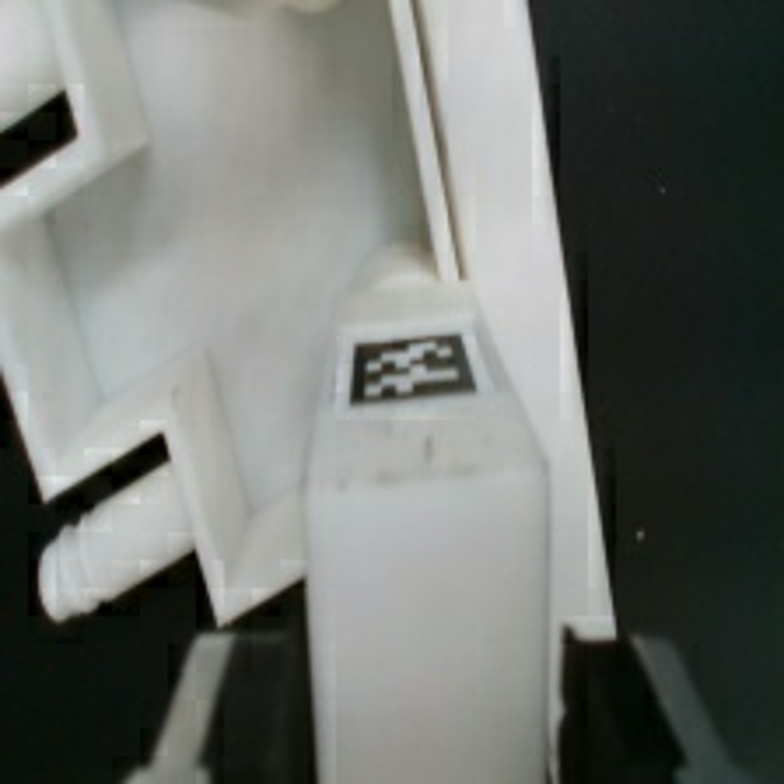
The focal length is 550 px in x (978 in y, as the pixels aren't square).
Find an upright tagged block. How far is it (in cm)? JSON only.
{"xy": [428, 544], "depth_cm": 6.9}
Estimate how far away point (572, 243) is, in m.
0.154
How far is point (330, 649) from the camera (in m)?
0.071
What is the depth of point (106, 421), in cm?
13.9
